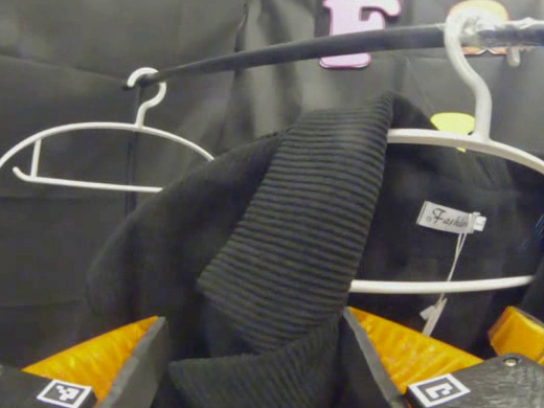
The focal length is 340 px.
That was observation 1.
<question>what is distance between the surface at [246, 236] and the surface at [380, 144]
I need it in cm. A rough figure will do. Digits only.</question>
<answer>7</answer>
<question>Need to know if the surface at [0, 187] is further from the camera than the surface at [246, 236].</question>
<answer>Yes.</answer>
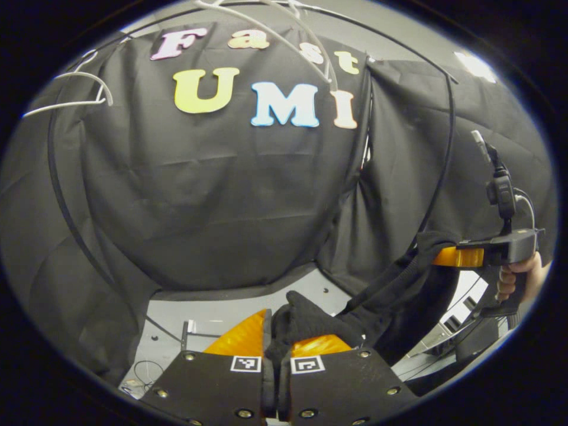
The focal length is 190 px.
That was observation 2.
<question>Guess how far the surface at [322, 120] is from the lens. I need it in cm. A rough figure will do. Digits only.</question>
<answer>95</answer>
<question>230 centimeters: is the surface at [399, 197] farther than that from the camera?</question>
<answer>No.</answer>
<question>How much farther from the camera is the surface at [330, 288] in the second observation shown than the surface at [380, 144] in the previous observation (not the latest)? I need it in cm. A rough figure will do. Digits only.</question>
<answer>123</answer>
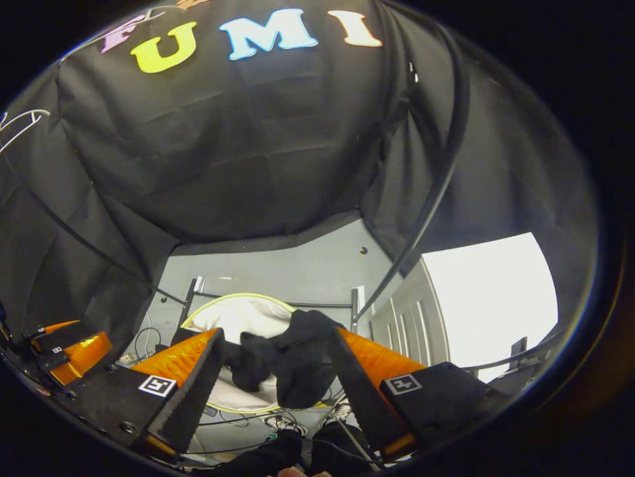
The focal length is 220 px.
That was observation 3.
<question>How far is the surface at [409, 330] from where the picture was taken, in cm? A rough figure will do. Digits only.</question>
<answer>47</answer>
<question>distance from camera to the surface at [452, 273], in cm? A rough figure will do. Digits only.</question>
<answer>40</answer>
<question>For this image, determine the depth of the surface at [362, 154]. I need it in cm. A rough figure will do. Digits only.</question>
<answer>96</answer>
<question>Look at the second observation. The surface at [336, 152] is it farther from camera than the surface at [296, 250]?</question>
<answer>No.</answer>
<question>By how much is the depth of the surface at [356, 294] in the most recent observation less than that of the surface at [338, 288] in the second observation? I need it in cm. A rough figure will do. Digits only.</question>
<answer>38</answer>
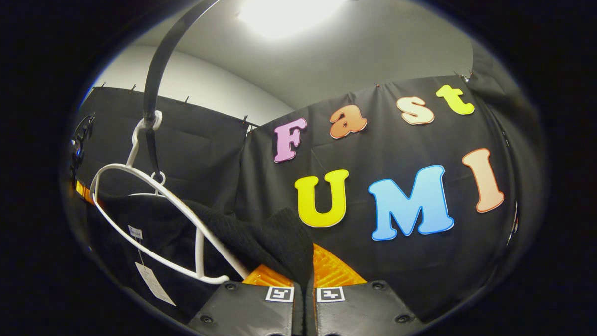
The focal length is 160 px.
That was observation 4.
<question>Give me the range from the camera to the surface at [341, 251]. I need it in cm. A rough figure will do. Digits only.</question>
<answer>57</answer>
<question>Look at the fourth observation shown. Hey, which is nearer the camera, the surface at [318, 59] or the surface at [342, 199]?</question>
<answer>surface at [342, 199]</answer>
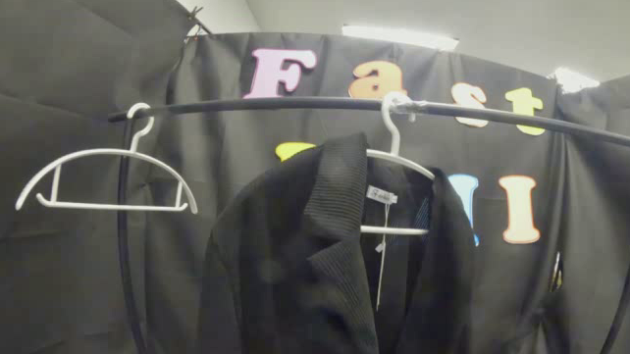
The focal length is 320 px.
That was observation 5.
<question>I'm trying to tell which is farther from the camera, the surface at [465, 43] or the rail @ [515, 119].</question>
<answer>surface at [465, 43]</answer>
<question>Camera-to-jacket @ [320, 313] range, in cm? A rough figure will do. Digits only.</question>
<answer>27</answer>
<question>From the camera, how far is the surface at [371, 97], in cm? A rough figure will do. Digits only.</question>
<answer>125</answer>
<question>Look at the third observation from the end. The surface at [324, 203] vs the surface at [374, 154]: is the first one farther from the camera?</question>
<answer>Yes.</answer>
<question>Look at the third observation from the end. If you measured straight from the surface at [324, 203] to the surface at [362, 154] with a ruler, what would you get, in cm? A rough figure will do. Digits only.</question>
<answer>36</answer>
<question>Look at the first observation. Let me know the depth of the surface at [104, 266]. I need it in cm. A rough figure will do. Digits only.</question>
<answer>17</answer>
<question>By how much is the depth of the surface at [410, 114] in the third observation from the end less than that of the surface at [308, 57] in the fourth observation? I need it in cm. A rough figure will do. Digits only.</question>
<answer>90</answer>
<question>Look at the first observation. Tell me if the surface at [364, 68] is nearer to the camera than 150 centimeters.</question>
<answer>Yes.</answer>
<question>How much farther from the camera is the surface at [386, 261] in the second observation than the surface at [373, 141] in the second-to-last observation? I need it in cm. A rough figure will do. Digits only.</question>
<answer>46</answer>
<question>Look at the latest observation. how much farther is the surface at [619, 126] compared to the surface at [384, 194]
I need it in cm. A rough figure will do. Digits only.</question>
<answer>34</answer>
